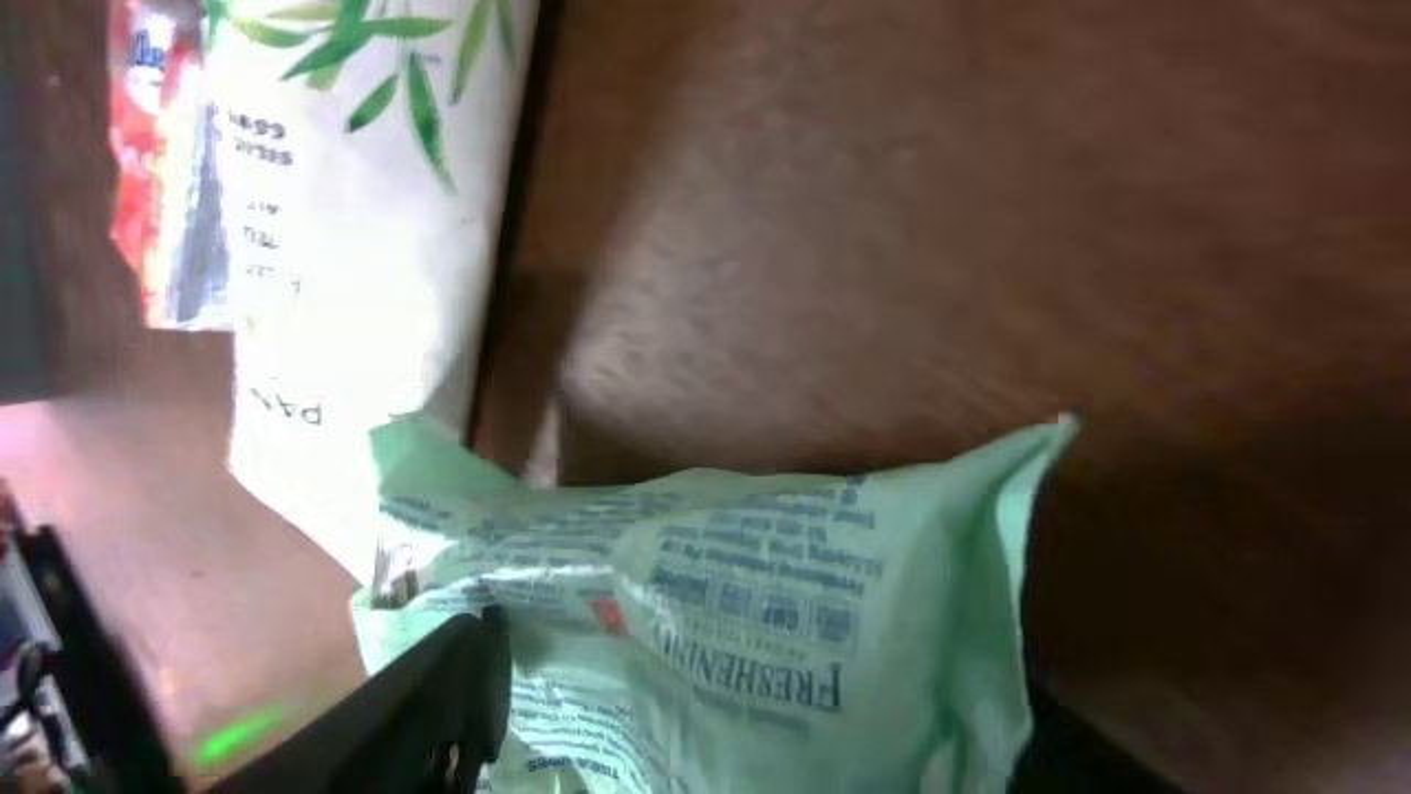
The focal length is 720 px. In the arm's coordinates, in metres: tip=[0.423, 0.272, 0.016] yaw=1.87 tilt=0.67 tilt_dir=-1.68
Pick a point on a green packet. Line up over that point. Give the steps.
Green packet: at (728, 618)
Where the gripper would land: (697, 657)
Error right in the picture: about 0.010 m
Error up in the picture: about 0.013 m
Picture right, in the arm's axes = (cos(yaw), sin(yaw)) = (cos(1.87), sin(1.87)) = (-0.295, 0.956)
Picture up, in the arm's axes = (-sin(yaw), cos(yaw)) = (-0.956, -0.295)
Move = error right * picture right + error up * picture up = 0.010 * (-0.295, 0.956) + 0.013 * (-0.956, -0.295) = (-0.015, 0.006) m
New position = tip + move = (0.423, 0.272) + (-0.015, 0.006) = (0.408, 0.278) m
Distance to move = sqrt((-0.015)^2 + 0.006^2) = 0.016 m
Lined up before the move (within 0.02 m)? 0.016 < 0.02, so yes
